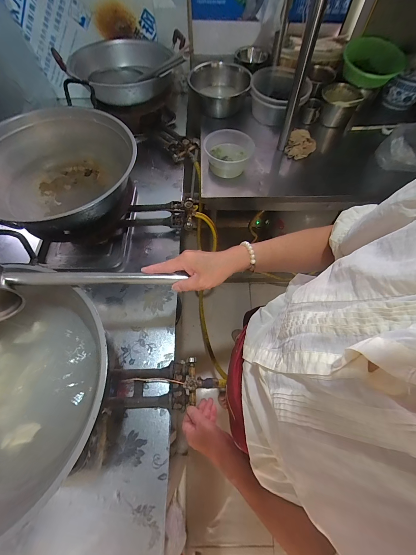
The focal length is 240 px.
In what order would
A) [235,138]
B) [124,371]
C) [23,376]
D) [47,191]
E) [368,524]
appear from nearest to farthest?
[368,524], [23,376], [124,371], [47,191], [235,138]

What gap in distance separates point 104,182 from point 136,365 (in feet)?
1.727

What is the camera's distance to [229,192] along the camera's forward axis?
33.35 inches

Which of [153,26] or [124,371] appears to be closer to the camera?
[124,371]

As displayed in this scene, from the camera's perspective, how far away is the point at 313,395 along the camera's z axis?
0.230 meters

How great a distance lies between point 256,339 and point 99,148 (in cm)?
68.2

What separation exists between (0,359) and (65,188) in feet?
1.575

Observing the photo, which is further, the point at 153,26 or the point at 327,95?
the point at 327,95

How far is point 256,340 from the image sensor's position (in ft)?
1.302

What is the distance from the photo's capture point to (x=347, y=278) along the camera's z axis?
242 mm

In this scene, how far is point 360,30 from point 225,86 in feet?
2.876

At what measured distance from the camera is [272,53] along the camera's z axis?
42.56 inches

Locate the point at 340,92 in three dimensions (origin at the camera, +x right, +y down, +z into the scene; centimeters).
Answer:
(58.3, -81.3, 106.6)

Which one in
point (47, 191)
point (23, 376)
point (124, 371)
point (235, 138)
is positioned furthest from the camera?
point (235, 138)

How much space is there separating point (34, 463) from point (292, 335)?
0.441 m

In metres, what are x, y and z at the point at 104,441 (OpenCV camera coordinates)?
(-0.222, 0.351, 0.518)

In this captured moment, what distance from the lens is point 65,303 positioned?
1.551 feet

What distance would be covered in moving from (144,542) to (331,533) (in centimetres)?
44.6

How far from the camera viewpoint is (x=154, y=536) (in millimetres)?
449

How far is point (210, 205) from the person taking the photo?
871mm

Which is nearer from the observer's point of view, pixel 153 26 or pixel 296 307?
pixel 296 307

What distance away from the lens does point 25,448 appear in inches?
15.29

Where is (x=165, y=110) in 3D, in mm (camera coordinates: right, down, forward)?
(-175, -691, 1000)
